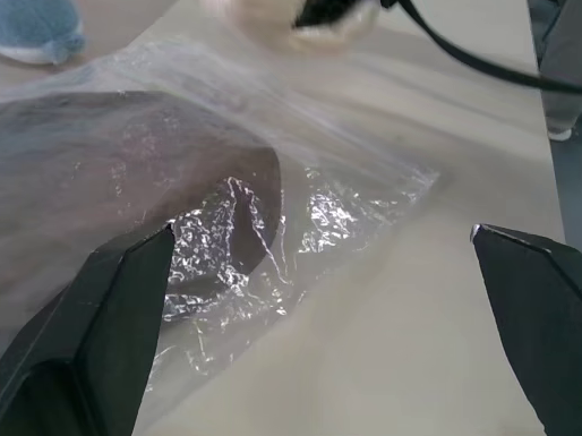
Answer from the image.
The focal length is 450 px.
<question>Compare the point at 361,326 with the point at 247,2: which one is closer to the camera?</question>
<answer>The point at 361,326</answer>
<question>what depth is the point at 362,202 at</question>
<answer>About 276 millimetres</answer>
<question>Estimate how far the point at 542,120 lies from the point at 361,326 in the physical scene.</question>
<answer>About 256 millimetres</answer>
<question>What's the range from the camera to the point at 542,120?</question>
<answer>About 362 millimetres</answer>
<question>Estimate the distance from the camera to the point at 220,193.</question>
<answer>About 256 millimetres</answer>
<question>Estimate the true distance between the point at 247,2 and the point at 220,193.</question>
<answer>About 132 millimetres</answer>
<question>Judging from the image, how far is the point at 19,342 from the point at 362,202?</question>
<answer>About 232 millimetres</answer>
<question>Is the point at 369,143 less than 200 millimetres out from the lens? True or false?</question>
<answer>False</answer>
